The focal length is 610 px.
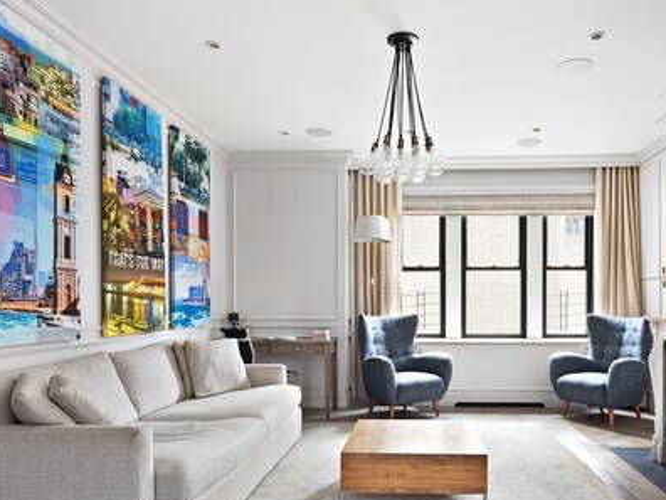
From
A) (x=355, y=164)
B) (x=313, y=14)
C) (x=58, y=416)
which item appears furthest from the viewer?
(x=355, y=164)

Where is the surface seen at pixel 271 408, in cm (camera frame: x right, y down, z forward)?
(-39, 103, 401)

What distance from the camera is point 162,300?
487 centimetres

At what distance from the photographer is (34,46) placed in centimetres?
338

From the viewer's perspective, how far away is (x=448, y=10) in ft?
10.4

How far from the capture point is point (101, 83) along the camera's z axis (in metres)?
4.08

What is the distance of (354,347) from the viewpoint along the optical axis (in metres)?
6.47

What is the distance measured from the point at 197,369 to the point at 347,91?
7.56 feet

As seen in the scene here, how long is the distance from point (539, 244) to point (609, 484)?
3355mm

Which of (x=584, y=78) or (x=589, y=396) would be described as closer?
(x=584, y=78)

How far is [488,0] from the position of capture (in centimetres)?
305

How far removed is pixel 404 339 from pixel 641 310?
8.28ft

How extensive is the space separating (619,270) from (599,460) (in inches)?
105

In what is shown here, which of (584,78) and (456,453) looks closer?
(456,453)

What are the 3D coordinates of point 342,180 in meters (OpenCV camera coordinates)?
(0.11, -0.72, 6.35)

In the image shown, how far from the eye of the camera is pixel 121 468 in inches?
101

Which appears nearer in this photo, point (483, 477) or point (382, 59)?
point (483, 477)

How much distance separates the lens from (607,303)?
20.2 feet

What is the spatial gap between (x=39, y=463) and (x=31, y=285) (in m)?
1.05

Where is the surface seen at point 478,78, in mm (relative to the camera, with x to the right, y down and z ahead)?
(1007, -1183, 4113)

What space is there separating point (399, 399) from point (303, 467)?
5.12 ft

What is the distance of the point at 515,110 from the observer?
4.79 m

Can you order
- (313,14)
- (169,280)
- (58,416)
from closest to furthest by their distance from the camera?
(58,416) → (313,14) → (169,280)
